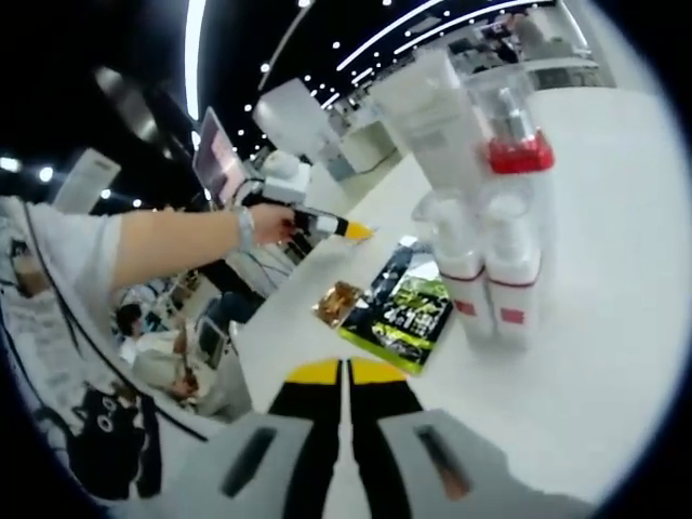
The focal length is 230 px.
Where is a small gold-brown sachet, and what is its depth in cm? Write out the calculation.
Position in the image: (338, 304)
Endpoints: (322, 320), (351, 285)
Size in the image = sqrt((351 - 322)^2 + (320 - 285)^2) = 45 px
Actual size ≈ 6.3 cm
Depth = focal length * actual size / size in the image = 230 * 6.3 / 45 = 32.2 cm
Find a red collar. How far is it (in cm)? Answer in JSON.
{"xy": [521, 158], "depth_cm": 7.6}
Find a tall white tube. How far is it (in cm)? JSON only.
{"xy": [431, 119], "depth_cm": 10.5}
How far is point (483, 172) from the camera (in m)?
0.103
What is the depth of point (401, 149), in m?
2.650
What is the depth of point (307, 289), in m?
0.387
